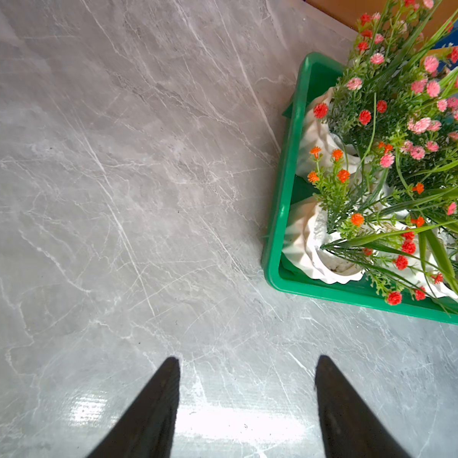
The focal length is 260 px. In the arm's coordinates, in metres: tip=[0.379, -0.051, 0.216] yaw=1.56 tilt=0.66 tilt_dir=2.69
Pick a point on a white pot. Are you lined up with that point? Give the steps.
White pot: pixel (307, 234)
Spot straight below the gripper: (193, 296)
Error right in the image ≈ 0.096 m
Error up in the image ≈ 0.060 m
Image right, in the arm's axes = (cos(yaw), sin(yaw)) = (cos(1.56), sin(1.56)) = (0.011, 1.000)
Image up, in the arm's axes = (-sin(yaw), cos(yaw)) = (-1.000, 0.011)
Move = error right × image right + error up × image up = 0.096 × (0.011, 1.000) + 0.060 × (-1.000, 0.011) = (-0.059, 0.097) m
Goal = tip + move = (0.379, -0.051) + (-0.059, 0.097) = (0.320, 0.046) m
Distance to move = √((-0.059)² + 0.097²) = 0.114 m
Lined up (within 0.02 m)? 0.114 ≥ 0.02, so no
